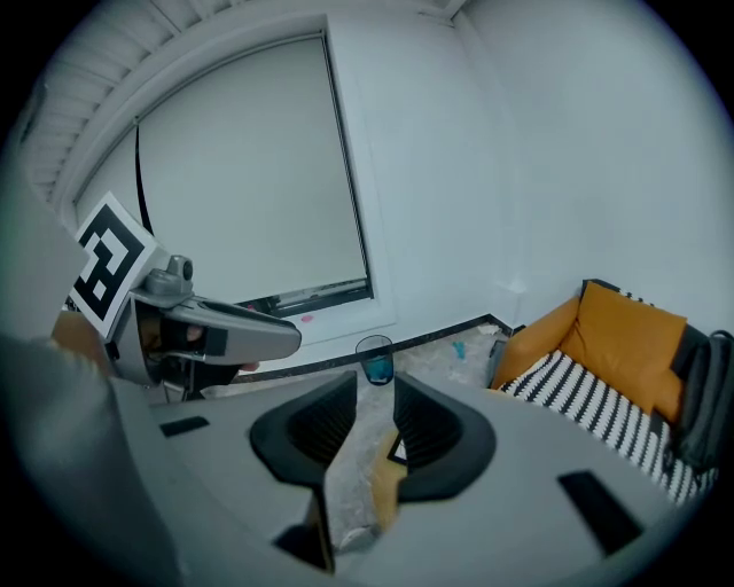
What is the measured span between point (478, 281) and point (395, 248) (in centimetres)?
73.6

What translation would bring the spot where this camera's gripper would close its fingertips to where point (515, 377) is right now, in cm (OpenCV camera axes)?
(57.5, 29.3, 41.0)

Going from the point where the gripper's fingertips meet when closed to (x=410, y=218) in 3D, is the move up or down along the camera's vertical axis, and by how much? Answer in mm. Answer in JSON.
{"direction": "up", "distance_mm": 481}

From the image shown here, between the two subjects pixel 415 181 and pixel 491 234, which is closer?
pixel 415 181

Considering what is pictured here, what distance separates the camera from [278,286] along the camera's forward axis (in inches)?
45.37

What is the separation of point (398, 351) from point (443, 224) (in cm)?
98.5

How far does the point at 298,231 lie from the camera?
1.046m

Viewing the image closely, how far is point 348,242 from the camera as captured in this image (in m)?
1.110

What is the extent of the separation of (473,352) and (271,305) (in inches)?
66.92

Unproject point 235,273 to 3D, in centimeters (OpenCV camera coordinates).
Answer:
(-99.4, -12.1, 108.0)

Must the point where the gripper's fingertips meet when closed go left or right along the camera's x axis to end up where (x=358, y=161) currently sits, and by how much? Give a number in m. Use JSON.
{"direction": "left", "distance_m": 0.061}

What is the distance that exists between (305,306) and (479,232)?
1.472 m

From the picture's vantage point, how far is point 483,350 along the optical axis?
1.115 metres

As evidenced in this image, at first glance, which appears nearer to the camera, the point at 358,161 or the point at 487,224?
the point at 358,161

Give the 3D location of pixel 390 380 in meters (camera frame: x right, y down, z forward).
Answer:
(0.131, 0.599, 1.064)

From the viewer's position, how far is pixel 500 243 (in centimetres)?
112.1

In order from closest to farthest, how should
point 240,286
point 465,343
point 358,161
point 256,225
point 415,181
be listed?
point 358,161, point 415,181, point 256,225, point 240,286, point 465,343

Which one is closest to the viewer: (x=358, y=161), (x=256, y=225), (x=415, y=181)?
(x=358, y=161)

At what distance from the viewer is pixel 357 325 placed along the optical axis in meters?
1.164

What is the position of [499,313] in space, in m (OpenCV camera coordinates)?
(1.068, 0.198, 1.233)

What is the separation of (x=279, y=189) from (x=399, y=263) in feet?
2.990

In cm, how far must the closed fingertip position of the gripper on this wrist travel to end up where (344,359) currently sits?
124.9

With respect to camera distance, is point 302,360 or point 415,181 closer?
point 415,181

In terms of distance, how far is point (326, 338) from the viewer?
116.5 cm

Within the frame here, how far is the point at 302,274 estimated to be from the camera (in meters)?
1.144

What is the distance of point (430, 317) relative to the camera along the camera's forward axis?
1244 mm

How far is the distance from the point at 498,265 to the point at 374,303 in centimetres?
103.4
